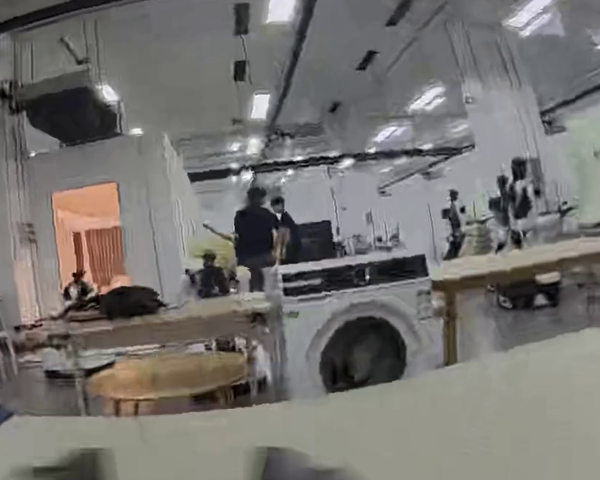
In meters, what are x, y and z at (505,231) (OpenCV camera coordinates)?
(2.739, -0.148, 5.240)

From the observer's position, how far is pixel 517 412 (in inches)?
27.64

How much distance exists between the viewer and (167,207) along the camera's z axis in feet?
20.17

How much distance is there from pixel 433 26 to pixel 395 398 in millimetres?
8139

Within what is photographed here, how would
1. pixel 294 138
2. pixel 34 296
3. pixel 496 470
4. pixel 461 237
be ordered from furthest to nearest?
pixel 294 138 > pixel 461 237 > pixel 34 296 > pixel 496 470

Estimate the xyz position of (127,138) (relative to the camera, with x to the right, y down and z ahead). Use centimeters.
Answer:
(-265.4, -165.3, 608.0)

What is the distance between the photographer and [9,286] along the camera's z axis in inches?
189.81

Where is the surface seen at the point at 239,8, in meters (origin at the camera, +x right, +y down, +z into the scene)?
(-0.817, -4.081, 6.652)

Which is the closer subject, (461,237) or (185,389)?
(185,389)

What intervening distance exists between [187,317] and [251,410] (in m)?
0.65

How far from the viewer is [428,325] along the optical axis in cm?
155.6

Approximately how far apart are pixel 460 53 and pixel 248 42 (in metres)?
4.05

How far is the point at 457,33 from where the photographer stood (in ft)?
21.53

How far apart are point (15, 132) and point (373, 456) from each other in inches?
267.50

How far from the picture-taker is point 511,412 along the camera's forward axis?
707mm

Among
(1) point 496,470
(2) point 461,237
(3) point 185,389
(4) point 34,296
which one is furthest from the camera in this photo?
(2) point 461,237

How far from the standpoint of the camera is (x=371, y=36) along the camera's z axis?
8349mm

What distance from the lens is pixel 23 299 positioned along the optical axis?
16.407 feet

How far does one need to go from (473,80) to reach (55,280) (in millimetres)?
7614

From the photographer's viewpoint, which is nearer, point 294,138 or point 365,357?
point 365,357

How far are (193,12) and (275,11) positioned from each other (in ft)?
10.36

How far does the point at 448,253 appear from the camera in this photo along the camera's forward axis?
269.55 inches

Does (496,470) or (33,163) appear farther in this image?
(33,163)
